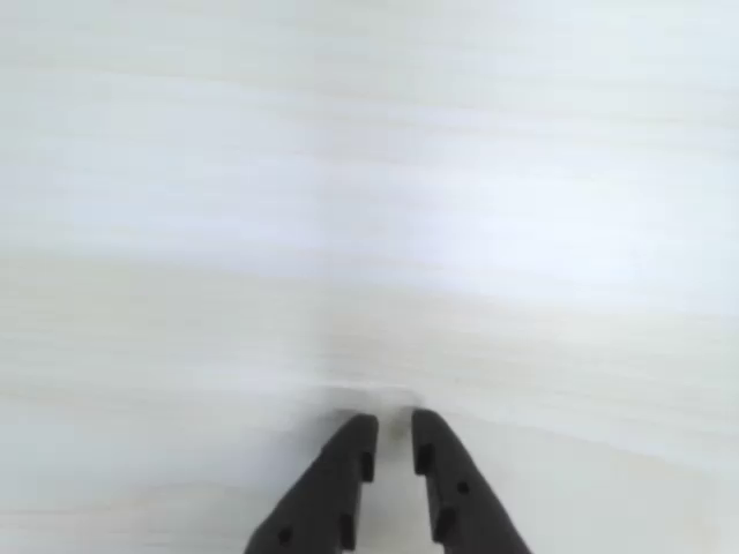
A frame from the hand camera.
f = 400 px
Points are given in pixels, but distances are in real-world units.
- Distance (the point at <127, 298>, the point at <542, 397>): 0.15 metres
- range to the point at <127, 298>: 0.14 metres
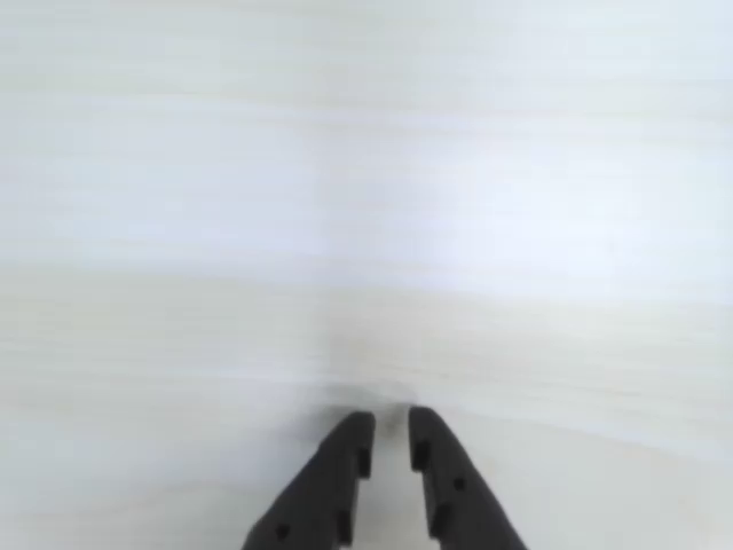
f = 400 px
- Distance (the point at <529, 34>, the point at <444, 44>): 0.03 metres
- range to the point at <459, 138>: 0.13 metres
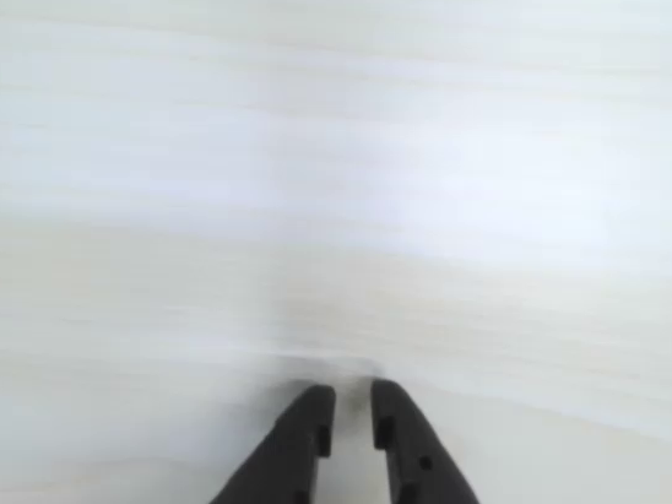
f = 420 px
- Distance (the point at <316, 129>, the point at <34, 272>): 0.10 metres
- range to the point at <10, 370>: 0.13 metres
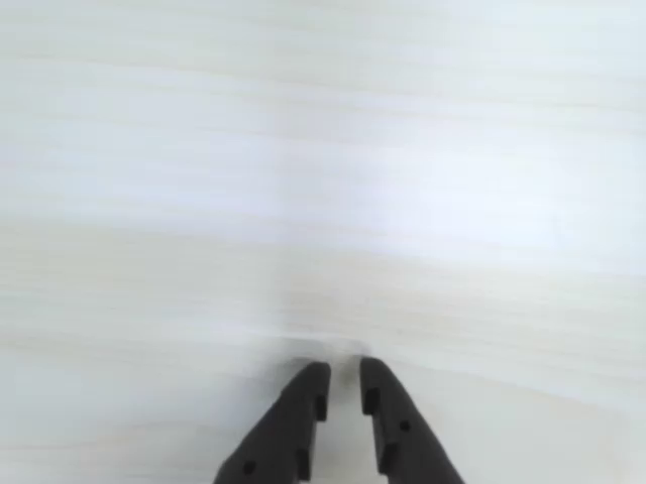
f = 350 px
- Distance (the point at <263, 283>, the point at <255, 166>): 0.05 metres
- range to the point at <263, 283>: 0.14 metres
